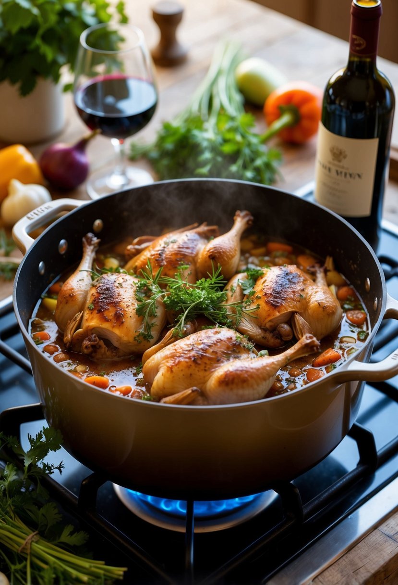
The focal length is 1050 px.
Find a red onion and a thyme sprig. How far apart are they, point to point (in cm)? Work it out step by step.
Red onion: pixel (66, 163), depth ≈ 119.1 cm
Thyme sprig: pixel (187, 299), depth ≈ 91.6 cm
Gap in the image plane ≈ 20.7 cm
Depth gap = 119.1 - 91.6 = 27.5 cm
Distance = √(gap in the image plane² + depth gap²) = √(20.7² + 27.5²) = 34.4 cm
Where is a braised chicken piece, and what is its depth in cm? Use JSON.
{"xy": [216, 368], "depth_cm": 85.3}
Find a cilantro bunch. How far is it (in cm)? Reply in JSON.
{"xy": [212, 132], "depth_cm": 120.6}
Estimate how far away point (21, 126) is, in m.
1.258
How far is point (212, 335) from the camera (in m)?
0.875
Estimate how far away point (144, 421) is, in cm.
80.4
